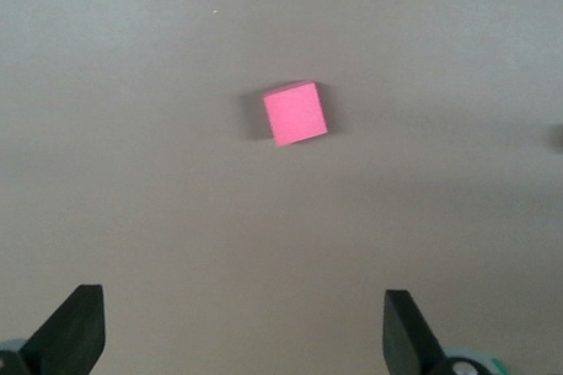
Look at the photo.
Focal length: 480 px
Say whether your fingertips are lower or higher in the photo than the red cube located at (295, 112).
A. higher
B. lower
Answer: B
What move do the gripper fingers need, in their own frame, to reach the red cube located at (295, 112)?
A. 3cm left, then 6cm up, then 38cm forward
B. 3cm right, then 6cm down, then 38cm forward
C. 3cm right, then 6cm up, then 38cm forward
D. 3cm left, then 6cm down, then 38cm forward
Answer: C
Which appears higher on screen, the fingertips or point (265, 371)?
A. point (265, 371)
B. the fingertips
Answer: B
